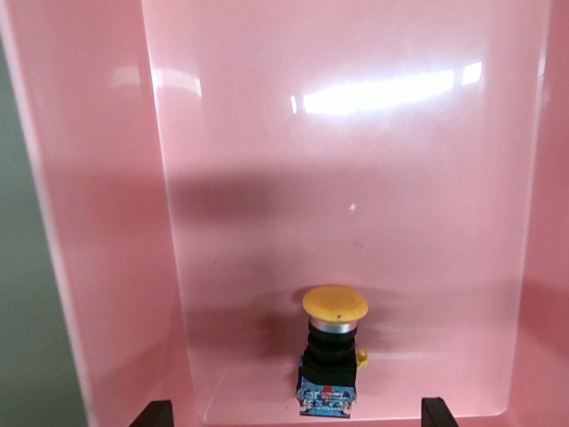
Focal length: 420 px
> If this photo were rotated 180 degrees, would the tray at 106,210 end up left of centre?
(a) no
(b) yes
a
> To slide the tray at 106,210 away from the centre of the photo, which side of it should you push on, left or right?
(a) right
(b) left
a
